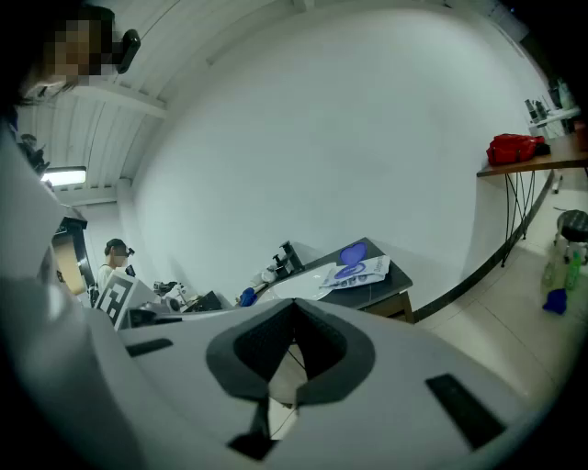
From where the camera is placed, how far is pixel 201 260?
1.043 metres

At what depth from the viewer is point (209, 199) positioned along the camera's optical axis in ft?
3.043

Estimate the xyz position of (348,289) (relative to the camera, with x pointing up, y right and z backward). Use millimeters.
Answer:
(-165, 156, -371)

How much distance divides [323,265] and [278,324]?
622mm

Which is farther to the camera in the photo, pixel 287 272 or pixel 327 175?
pixel 287 272

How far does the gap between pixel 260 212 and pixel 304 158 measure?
1.344ft

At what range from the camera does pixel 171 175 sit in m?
1.033

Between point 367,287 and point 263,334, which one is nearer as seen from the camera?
point 263,334

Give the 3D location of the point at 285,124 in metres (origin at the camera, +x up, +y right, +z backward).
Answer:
(0.655, -0.058, -0.711)

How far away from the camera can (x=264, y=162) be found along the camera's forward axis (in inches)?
30.69

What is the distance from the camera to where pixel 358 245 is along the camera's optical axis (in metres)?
0.472

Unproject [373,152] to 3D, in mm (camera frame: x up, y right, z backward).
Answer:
(426, 418, -620)

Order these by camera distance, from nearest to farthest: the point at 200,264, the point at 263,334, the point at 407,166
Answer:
1. the point at 263,334
2. the point at 407,166
3. the point at 200,264

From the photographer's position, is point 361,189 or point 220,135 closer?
point 361,189

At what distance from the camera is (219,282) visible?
40.15 inches

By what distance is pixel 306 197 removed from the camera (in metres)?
0.750

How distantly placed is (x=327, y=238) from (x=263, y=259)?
0.426 m

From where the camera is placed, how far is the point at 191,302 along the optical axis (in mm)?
913

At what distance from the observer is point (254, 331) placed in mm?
64

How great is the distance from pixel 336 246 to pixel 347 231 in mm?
101

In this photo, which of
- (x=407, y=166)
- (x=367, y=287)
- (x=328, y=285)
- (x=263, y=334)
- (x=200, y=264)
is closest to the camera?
(x=263, y=334)

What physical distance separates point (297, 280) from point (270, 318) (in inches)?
26.97

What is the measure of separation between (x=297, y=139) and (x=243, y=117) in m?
0.453
